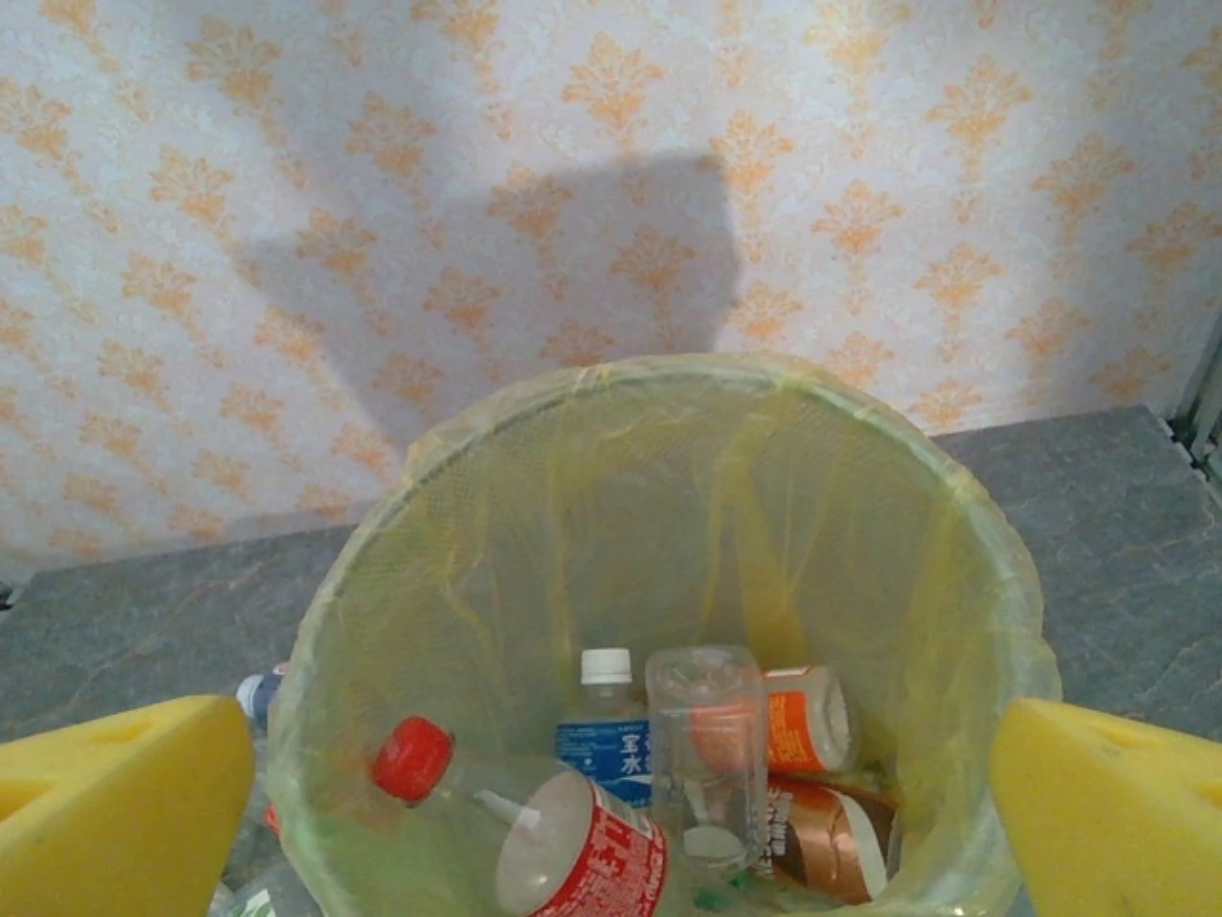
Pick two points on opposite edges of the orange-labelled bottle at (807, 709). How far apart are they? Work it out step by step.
Physical size ≈ 5.6 cm
Endpoints: (805, 667), (810, 772)
Apparent size = √((810 − 805)² + (772 − 667)²) = 105 px
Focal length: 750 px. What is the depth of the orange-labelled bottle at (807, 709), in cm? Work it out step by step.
Depth = focal length × physical size / apparent size = 750 × 5.6 / 105 = 40.0 cm
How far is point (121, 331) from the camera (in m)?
0.573
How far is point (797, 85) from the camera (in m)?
0.442
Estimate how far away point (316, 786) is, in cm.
25.4
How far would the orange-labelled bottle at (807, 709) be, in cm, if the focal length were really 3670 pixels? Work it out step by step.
Depth = focal length × physical size / apparent size = 3670 × 5.6 / 105 = 195.7 cm
